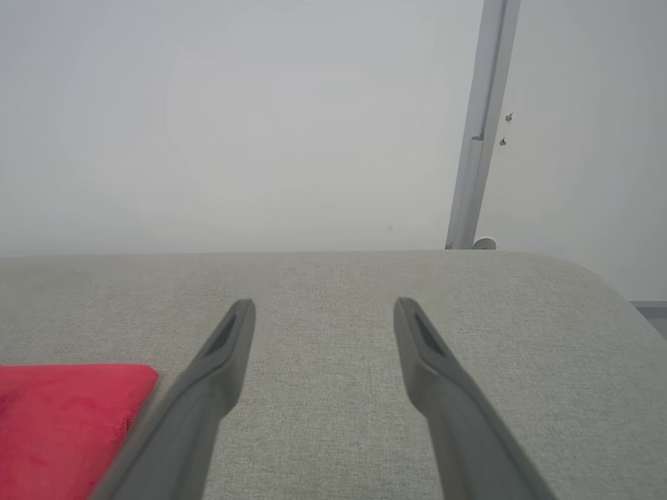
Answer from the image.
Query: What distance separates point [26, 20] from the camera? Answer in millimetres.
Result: It's roughly 445 millimetres from the lens.
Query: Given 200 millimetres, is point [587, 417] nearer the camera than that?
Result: no
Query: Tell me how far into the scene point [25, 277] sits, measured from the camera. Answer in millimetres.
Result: 427 millimetres or so.
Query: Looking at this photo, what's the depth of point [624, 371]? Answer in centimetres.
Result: Roughly 29.2 centimetres.
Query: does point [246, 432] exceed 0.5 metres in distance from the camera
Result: no
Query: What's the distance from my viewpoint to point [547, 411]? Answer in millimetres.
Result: Maybe 259 millimetres.
